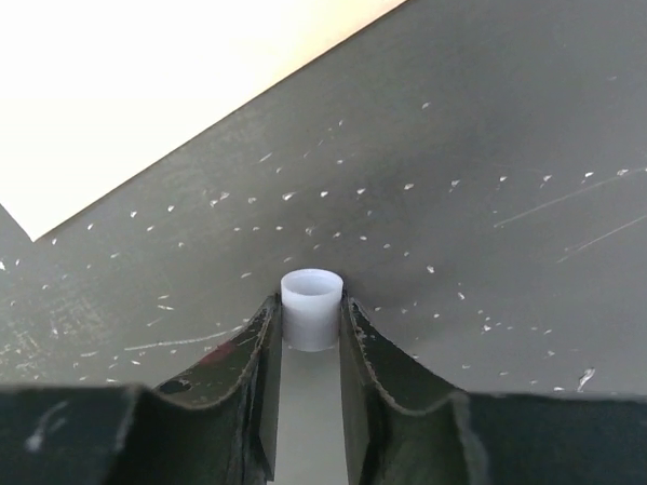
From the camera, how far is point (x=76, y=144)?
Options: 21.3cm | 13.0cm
13.0cm
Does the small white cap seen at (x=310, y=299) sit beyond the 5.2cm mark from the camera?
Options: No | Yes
Yes
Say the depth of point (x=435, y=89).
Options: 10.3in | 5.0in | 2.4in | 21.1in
5.0in
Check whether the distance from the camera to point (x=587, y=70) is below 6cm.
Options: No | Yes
No
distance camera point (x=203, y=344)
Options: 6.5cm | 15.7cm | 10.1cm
15.7cm
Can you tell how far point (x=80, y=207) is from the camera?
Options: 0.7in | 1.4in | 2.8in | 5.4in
5.4in
